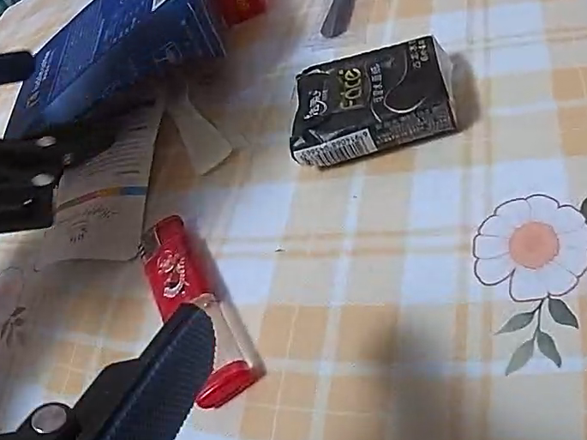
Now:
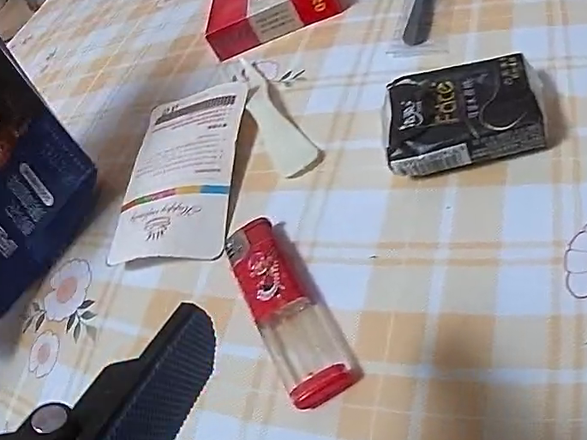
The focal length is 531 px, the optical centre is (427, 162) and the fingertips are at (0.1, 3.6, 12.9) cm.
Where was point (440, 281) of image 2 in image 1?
[344, 272]
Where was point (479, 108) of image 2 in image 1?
[384, 92]
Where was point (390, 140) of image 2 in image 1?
[293, 129]
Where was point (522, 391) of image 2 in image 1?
[427, 386]
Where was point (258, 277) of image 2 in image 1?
[165, 274]
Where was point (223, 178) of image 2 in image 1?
[141, 179]
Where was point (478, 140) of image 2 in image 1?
[381, 125]
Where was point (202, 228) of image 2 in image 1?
[121, 229]
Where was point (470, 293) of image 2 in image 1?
[373, 284]
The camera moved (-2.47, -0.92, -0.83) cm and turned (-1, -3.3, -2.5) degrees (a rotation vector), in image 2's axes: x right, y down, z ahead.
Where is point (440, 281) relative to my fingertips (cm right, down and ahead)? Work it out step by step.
In image 1: (344, 272)
Lens distortion: small
Without the rotation = (344, 272) rotated by (1, 3.3, 2.5) degrees = (371, 259)
Disparity in x = 371 - 440 = -69 px
Pixels from centre = 371 - 427 = -56 px
Depth = (focal length · move right - pixels from centre · move ahead) / disparity = (531 · (-2.47) - (-56) · (-0.83)) / (-69) = (-1311.57 - 46.48) / (-69) = -1358.05 / (-69) = 19.7 cm
Right of the camera = (x - centre x) · depth / focal length = (440 - 427) · 19.7 / 531 = 0.5 cm
Down from the camera = (y - centre y) · depth / focal length = (281 - 162) · 19.7 / 531 = 4.4 cm
From the fingertips = (right, down, depth) - fingertips = (0.5, 4.4, 19.7) - (0.1, 3.6, 12.9) = (0.4, 0.8, 6.8) cm
If I closed now, would that point be between the fingertips? no
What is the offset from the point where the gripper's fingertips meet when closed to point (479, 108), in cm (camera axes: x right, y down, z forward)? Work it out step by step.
In image 1: (384, 92)
Lens distortion: small
Without the rotation = (384, 92) rotated by (1, 3.3, 2.5) degrees = (418, 82)
Disparity in x = 418 - 479 = -61 px
Pixels from centre = 418 - 427 = -9 px
Depth = (focal length · move right - pixels from centre · move ahead) / disparity = (531 · (-2.47) - (-9) · (-0.83)) / (-61) = (-1311.57 - 7.47) / (-61) = -1319.04 / (-61) = 21.6 cm
Right of the camera = (x - centre x) · depth / focal length = (479 - 427) · 21.6 / 531 = 2.1 cm
Down from the camera = (y - centre y) · depth / focal length = (108 - 162) · 21.6 / 531 = -2.2 cm
From the fingertips = (right, down, depth) - fingertips = (2.1, -2.2, 21.6) - (0.1, 3.6, 12.9) = (2.0, -5.8, 8.7) cm
If I closed now, would that point be between the fingertips? no
